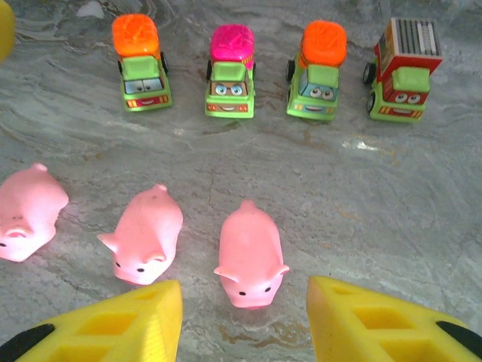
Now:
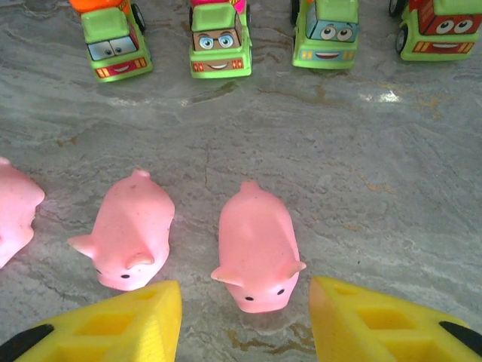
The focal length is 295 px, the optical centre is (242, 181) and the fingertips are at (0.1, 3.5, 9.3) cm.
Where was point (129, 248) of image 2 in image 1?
[146, 246]
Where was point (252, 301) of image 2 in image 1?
[244, 296]
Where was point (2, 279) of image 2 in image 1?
[22, 271]
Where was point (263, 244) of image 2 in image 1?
[257, 249]
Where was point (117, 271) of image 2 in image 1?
[134, 265]
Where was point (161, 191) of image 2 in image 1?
[174, 203]
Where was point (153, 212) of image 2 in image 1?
[168, 218]
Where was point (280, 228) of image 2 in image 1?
[270, 239]
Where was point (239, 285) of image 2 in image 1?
[236, 280]
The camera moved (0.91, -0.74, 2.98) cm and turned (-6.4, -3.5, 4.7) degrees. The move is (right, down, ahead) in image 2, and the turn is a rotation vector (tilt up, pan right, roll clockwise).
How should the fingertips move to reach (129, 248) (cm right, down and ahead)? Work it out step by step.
Same point in image 1: (146, 246)
Lens distortion: small
Without the rotation = (146, 246) rotated by (6.4, 3.5, -4.7) degrees = (171, 218)
Parallax in x = 171 - 129 = 42 px
Pixels from centre = 171 - 242 = -71 px
Depth = (focal length × move right - pixels from centre × move ahead) / parallax = (295 × 0.91 - (-71) × 2.98) / 42 = (268.45 - (-211.58)) / 42 = 480.03 / 42 = 11.4 cm
Right of the camera = (x - centre x) × depth / focal length = (129 - 242) × 11.4 / 295 = -4.4 cm
Down from the camera = (y - centre y) × depth / focal length = (248 - 181) × 11.4 / 295 = 2.6 cm
From the fingertips = (right, down, depth) - fingertips = (-4.4, 2.6, 11.4) - (0.1, 3.5, 9.3) = (-4.5, -0.9, 2.1) cm
Would the fingertips close on that exact spot? no
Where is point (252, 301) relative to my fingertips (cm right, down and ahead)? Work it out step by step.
Same point in image 1: (244, 296)
Lens distortion: small
Without the rotation = (244, 296) rotated by (6.4, 3.5, -4.7) degrees = (269, 259)
Parallax in y = 259 - 301 = -42 px
Pixels from centre = 259 - 181 = 78 px
Depth = (focal length × move down - pixels from centre × move ahead) / parallax = (295 × (-0.74) - 78 × 2.98) / (-42) = (-218.3 - 232.44) / (-42) = -450.74 / (-42) = 10.7 cm
Right of the camera = (x - centre x) × depth / focal length = (252 - 242) × 10.7 / 295 = 0.4 cm
Down from the camera = (y - centre y) × depth / focal length = (301 - 181) × 10.7 / 295 = 4.4 cm
From the fingertips = (right, down, depth) - fingertips = (0.4, 4.4, 10.7) - (0.1, 3.5, 9.3) = (0.3, 0.9, 1.4) cm
Would the fingertips close on that exact spot? maybe
